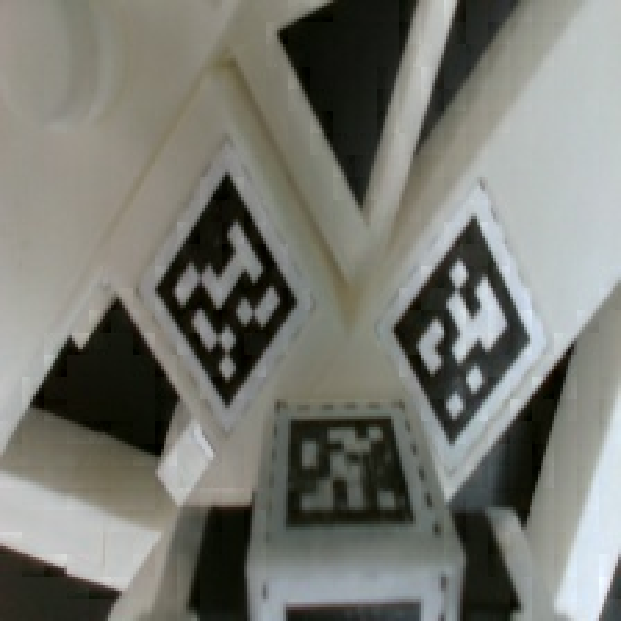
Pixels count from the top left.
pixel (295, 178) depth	92mm
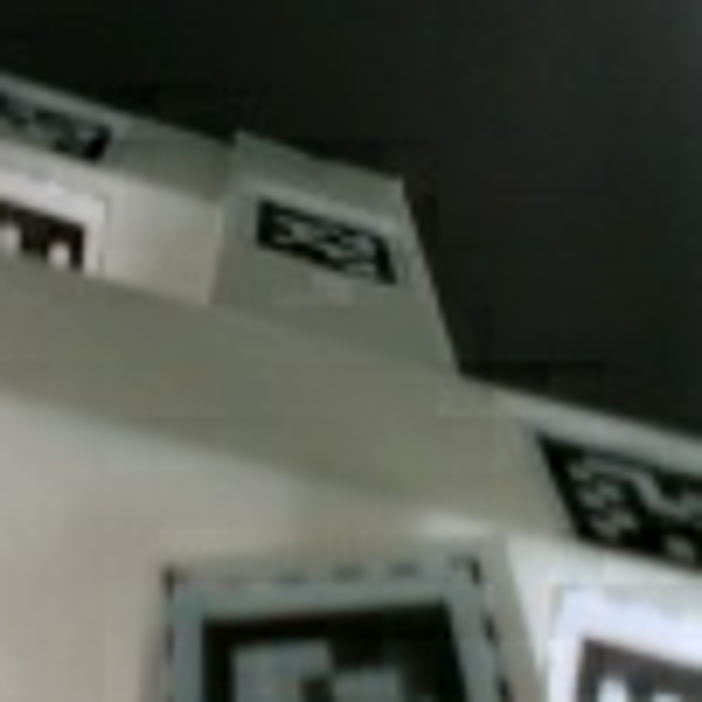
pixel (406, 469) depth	103mm
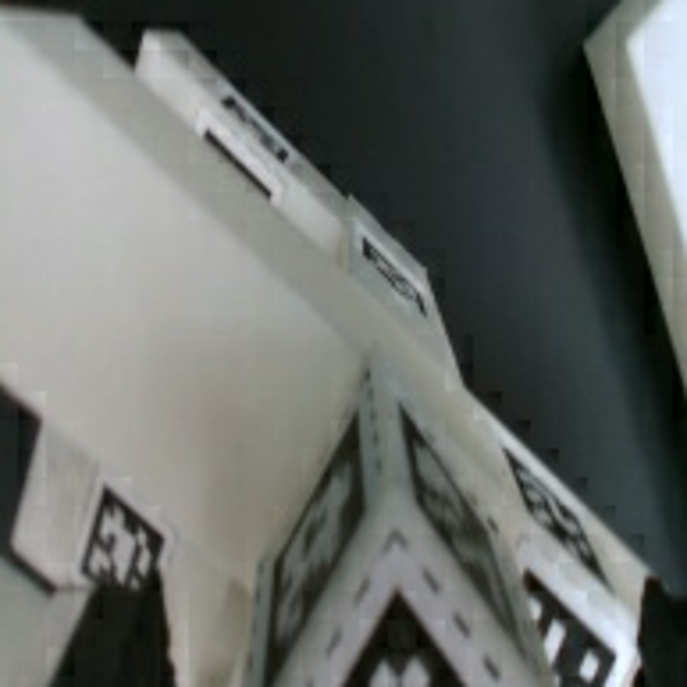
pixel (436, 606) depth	62mm
